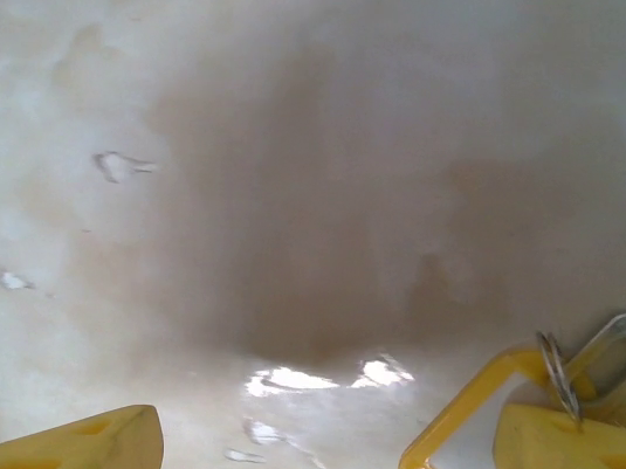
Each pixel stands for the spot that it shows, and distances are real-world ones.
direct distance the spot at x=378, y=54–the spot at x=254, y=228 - 0.043 meters
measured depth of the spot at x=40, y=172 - 0.118 meters
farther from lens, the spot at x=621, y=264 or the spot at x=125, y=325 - the spot at x=125, y=325
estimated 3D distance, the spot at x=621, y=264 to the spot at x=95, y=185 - 0.113 meters
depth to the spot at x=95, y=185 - 0.113 meters
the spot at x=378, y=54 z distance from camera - 0.084 meters
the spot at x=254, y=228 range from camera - 0.100 meters
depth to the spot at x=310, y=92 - 0.090 meters
